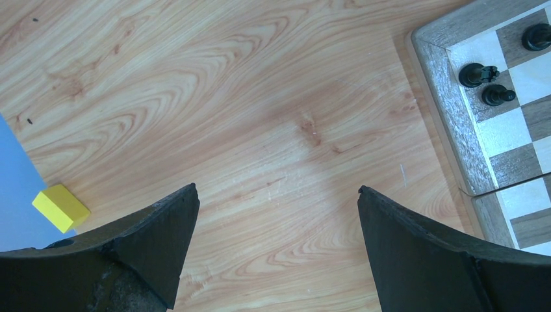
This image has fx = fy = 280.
Q: Sanity check: how long is the yellow block really?
A: ~54 mm
